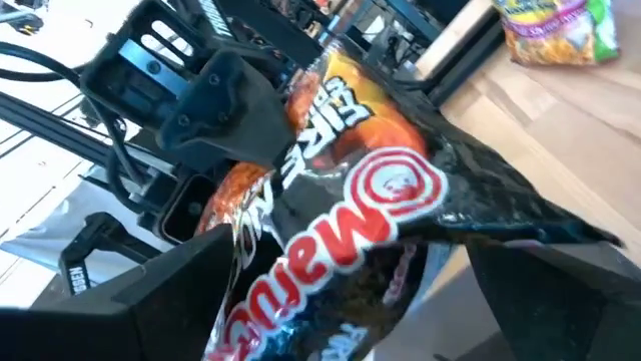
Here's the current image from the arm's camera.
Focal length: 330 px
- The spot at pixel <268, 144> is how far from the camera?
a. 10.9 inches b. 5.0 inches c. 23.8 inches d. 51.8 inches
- b.
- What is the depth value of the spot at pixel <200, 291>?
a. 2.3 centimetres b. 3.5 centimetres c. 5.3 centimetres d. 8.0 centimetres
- d.
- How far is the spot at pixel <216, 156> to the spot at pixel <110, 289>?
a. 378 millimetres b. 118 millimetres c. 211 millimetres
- b.
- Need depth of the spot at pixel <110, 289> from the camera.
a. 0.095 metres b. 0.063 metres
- b.
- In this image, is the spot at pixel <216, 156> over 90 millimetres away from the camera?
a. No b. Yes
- b.
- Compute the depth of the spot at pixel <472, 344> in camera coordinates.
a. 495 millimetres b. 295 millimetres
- b.
